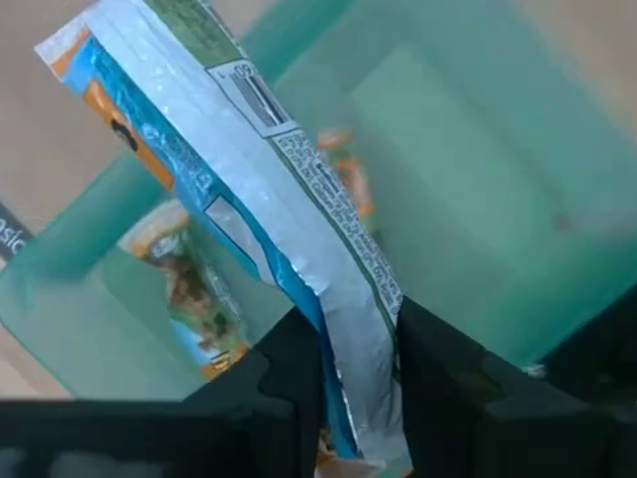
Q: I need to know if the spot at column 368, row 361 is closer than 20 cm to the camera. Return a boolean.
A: True
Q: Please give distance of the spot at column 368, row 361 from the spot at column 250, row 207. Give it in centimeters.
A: 4.0 cm.
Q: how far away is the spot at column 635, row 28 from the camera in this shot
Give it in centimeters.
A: 23.1 cm.
